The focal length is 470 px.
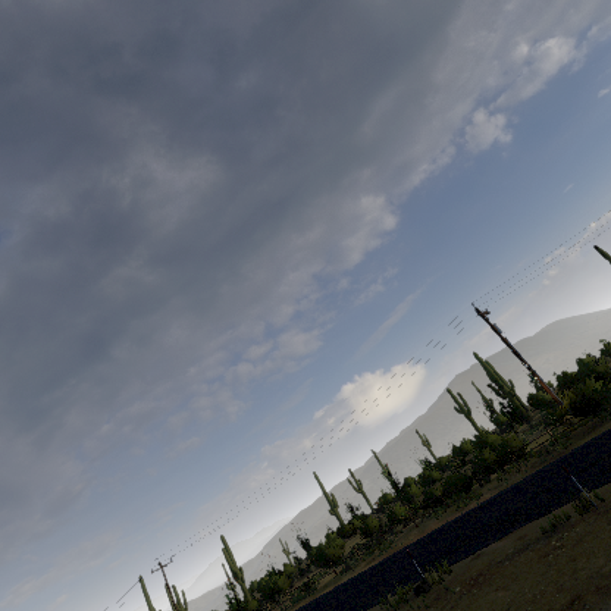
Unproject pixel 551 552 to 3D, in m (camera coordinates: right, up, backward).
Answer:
(6.00, -5.99, -13.20)

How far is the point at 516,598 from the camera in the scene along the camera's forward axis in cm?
1209

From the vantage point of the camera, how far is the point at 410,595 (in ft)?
59.1

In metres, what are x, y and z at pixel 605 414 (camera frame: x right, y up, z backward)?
(14.23, -4.96, -24.84)

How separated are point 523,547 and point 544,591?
11.9 ft

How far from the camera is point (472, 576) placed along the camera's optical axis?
1558cm

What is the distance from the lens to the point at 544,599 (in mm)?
11146

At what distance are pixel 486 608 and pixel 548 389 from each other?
1908 centimetres

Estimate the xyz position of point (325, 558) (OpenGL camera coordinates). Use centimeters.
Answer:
(129, -2063, -4254)

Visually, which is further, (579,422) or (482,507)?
(579,422)

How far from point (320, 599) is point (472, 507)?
35.5ft

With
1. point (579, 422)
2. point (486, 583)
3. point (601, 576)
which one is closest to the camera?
point (601, 576)

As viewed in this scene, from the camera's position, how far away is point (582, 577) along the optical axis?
11.0 meters

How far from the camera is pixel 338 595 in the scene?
27511mm

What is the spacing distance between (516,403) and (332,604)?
35265 millimetres

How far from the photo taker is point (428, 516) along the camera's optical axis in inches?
1289

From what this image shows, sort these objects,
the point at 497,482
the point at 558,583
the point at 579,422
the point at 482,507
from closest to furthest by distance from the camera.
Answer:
the point at 558,583
the point at 482,507
the point at 579,422
the point at 497,482

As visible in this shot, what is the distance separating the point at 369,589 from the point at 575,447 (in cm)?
1152

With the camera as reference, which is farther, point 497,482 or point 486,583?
point 497,482

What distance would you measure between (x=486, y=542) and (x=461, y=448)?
49082 millimetres

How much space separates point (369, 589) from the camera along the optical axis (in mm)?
23362

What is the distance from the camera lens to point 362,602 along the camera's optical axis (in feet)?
71.0
